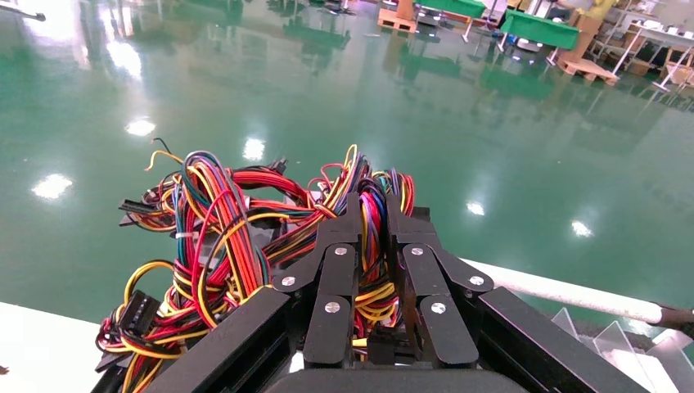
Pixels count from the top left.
1. What's the depth of the surface at (20, 56) in this frame? Roughly is fine. Reply in plain English.
The surface at (20, 56) sits 2.5m from the camera.
2. Which is further off, the surface at (200, 119) or the surface at (178, 74)? Reply in plain English.
Between the surface at (200, 119) and the surface at (178, 74), the object deeper in the scene is the surface at (178, 74).
3. What's the depth to the surface at (230, 119)? Roughly is fine. Reply in plain English.
The distance from the camera to the surface at (230, 119) is 2.3m.
4. Depth estimate for the surface at (134, 129), please. Roughly is fine. Reply in plain English.
The image puts the surface at (134, 129) at a depth of 2.1m.
5. How far apart, point to point, are the surface at (230, 119) and the surface at (200, 119)? Roughly is fine. Reply in plain English.
The real-world distance between the surface at (230, 119) and the surface at (200, 119) is approximately 0.2m.
6. What depth does the camera see the surface at (60, 68) at? Roughly is fine. Reply in plain English.
The surface at (60, 68) appears at a camera distance of 2.4m.
7. Give me the range from the camera to the surface at (199, 93). Roughly is fine. Reply in plain English.
Along the camera's viewing axis, the surface at (199, 93) is 2.5m out.
